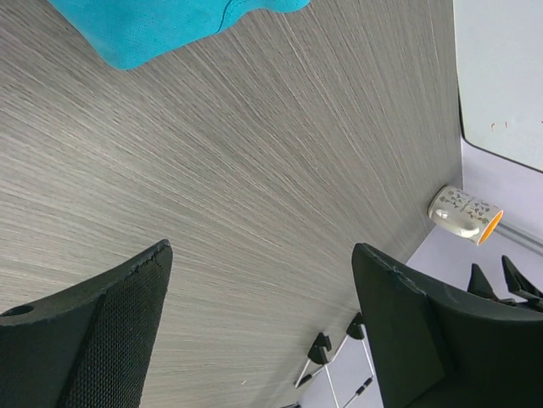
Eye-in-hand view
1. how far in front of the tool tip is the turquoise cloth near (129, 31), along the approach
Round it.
0.11 meters.
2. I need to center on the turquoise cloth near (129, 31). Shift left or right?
Left.
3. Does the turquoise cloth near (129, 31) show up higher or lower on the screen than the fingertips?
Higher.
